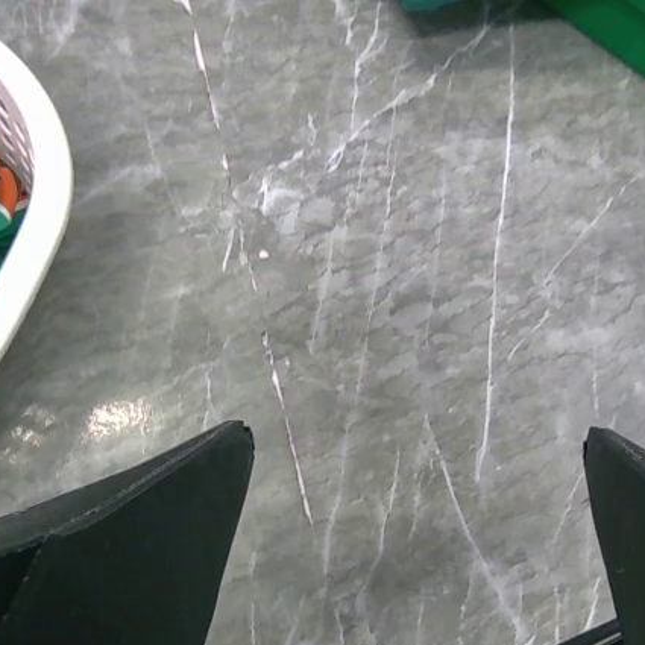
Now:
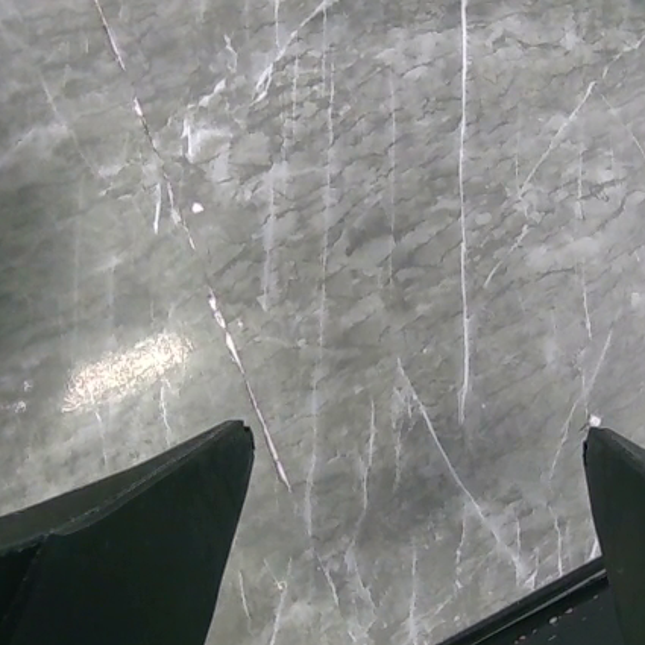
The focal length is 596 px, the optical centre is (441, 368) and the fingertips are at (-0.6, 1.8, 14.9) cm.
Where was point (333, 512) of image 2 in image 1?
[349, 553]
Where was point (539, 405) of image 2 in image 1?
[548, 474]
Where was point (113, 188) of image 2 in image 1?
[191, 227]
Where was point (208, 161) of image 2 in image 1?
[278, 216]
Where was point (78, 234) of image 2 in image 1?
[153, 262]
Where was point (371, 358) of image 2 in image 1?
[401, 410]
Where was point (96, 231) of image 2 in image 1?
[170, 261]
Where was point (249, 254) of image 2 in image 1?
[304, 301]
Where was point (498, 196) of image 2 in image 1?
[526, 282]
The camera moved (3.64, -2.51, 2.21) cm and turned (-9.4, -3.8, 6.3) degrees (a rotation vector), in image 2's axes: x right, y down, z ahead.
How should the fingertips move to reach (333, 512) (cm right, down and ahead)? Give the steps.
In image 1: (349, 553)
Lens distortion: small
Without the rotation = (349, 553) rotated by (9.4, 3.8, -6.3) degrees = (406, 456)
Shift in x = 406 - 333 = 73 px
Pixels from centre = 406 - 441 = -35 px
Depth = (focal length * move right - pixels from centre * move ahead) / shift = (596 * 3.64 - (-35) * 2.21) / 73 = (2169.44 - (-77.35)) / 73 = 2246.79 / 73 = 30.8 cm
Right of the camera = (x - centre x) * depth / focal length = (333 - 441) * 30.8 / 596 = -5.6 cm
Down from the camera = (y - centre y) * depth / focal length = (512 - 368) * 30.8 / 596 = 7.4 cm
Offset = (right, down, depth) - fingertips = (-5.6, 7.4, 30.8) - (-0.6, 1.8, 14.9) = (-5.0, 5.6, 15.9) cm
Is that point where the fingertips would close? no
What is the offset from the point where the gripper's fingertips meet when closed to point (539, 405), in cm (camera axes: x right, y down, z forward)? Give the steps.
In image 1: (548, 474)
Lens distortion: small
Without the rotation = (548, 474) rotated by (9.4, 3.8, -6.3) degrees = (593, 362)
Shift in x = 593 - 539 = 54 px
Pixels from centre = 593 - 441 = 152 px
Depth = (focal length * move right - pixels from centre * move ahead) / shift = (596 * 3.64 - 152 * 2.21) / 54 = (2169.44 - 335.92) / 54 = 1833.52 / 54 = 34.0 cm
Right of the camera = (x - centre x) * depth / focal length = (539 - 441) * 34.0 / 596 = 5.6 cm
Down from the camera = (y - centre y) * depth / focal length = (405 - 368) * 34.0 / 596 = 2.1 cm
Offset = (right, down, depth) - fingertips = (5.6, 2.1, 34.0) - (-0.6, 1.8, 14.9) = (6.2, 0.3, 19.1) cm
Is that point where the fingertips would close? no
